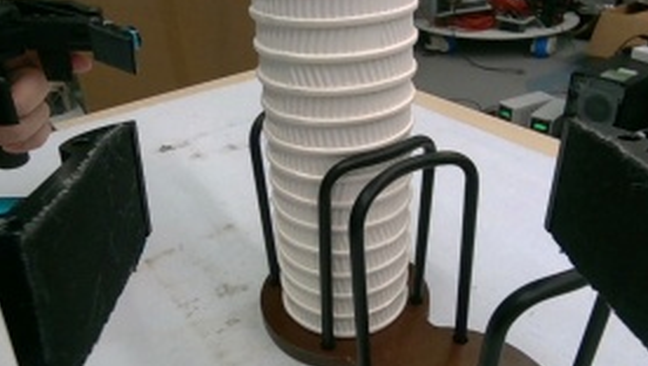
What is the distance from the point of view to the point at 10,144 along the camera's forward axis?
330 mm

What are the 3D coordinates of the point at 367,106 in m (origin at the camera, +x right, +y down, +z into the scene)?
(0.019, -0.034, 0.230)

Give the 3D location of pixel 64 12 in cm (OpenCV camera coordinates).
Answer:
(-16.4, -10.8, 31.5)

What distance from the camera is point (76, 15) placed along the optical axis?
314mm

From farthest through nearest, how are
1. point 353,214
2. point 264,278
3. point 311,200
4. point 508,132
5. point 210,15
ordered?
point 210,15 > point 508,132 > point 264,278 > point 311,200 > point 353,214

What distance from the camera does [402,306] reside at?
0.31 meters

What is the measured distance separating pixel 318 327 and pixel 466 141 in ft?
0.99

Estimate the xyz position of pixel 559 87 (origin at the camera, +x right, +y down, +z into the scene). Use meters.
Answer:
(1.107, -0.448, 2.421)

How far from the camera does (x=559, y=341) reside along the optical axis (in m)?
0.30

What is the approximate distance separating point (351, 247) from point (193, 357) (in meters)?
0.14

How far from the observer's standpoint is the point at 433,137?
538 millimetres

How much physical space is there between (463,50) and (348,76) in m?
3.02

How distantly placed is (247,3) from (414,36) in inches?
77.13

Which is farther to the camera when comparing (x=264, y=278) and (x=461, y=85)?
(x=461, y=85)

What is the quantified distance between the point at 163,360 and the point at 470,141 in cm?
36.3

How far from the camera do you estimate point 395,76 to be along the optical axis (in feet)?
0.76

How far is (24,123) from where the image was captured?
1.062 feet

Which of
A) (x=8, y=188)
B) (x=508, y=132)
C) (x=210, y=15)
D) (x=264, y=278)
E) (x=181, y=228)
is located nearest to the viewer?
(x=264, y=278)

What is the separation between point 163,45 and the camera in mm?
1951

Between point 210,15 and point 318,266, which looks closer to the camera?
point 318,266

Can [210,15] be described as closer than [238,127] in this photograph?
No

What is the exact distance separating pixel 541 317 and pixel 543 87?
2.36m

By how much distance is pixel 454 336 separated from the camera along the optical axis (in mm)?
287
